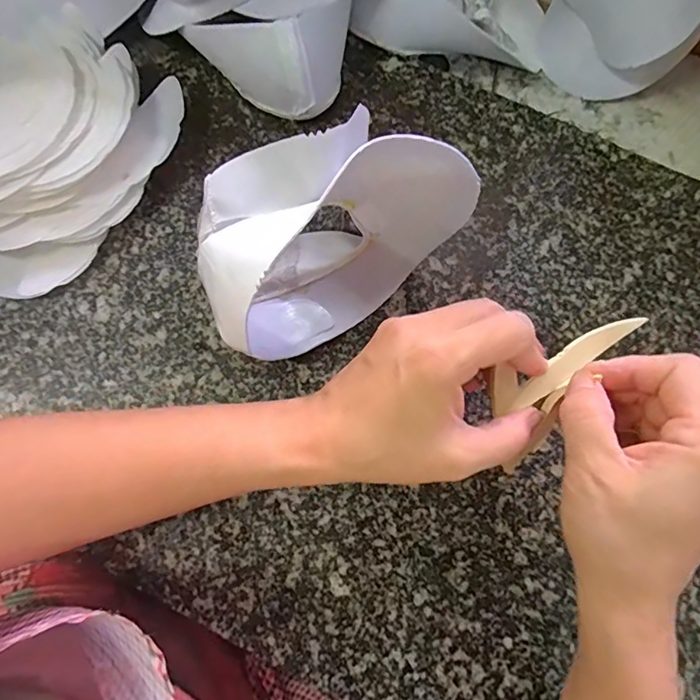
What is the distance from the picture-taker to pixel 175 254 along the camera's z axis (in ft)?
1.02

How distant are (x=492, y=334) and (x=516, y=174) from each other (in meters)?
0.18

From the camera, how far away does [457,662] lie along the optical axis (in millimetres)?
262

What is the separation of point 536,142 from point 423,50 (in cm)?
10.6

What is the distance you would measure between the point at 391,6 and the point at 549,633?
397 millimetres

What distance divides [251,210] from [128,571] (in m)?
0.21

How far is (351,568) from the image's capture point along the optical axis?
0.896 feet

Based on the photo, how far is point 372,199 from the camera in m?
0.24

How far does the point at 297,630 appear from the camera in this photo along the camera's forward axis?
0.873ft

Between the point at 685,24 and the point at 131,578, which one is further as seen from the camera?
the point at 685,24

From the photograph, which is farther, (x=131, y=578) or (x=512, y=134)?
(x=512, y=134)

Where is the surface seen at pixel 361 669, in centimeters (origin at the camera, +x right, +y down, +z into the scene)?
(0.6, 17.4, 26.2)

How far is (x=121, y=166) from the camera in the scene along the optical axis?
0.30 meters

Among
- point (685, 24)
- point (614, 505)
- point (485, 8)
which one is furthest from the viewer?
point (485, 8)

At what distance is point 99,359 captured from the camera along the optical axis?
297 mm

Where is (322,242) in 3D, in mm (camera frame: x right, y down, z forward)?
(-17, -69, 308)

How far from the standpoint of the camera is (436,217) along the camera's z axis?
264 mm

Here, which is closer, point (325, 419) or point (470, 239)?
point (325, 419)

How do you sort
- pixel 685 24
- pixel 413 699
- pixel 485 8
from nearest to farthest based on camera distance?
1. pixel 413 699
2. pixel 685 24
3. pixel 485 8

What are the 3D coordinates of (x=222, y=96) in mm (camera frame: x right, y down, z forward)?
(-89, -176, 335)

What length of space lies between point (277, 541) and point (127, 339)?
153 mm

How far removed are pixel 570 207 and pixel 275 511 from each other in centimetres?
26.9

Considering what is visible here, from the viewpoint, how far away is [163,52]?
0.34 meters
